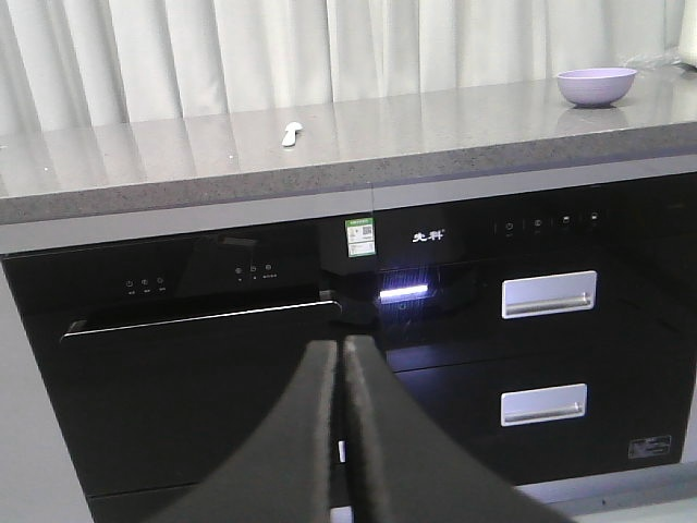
Tell me if the spot at pixel <230, 100> is farther away than the spot at pixel <202, 292>. Write 1 for yes and 0 for no.

1

Which lies at the greater depth: the spot at pixel <45, 108> or the spot at pixel <528, 163>?

spot at pixel <45, 108>

farther from camera: the spot at pixel <640, 41> than the spot at pixel <132, 258>? Write 1 for yes and 0 for no.

1

Along the viewing direction, how far away is the spot at pixel <179, 26> in m?

1.32

What distance is there between the spot at pixel <179, 26> and the spot at pixel <528, 163> in m?

0.92

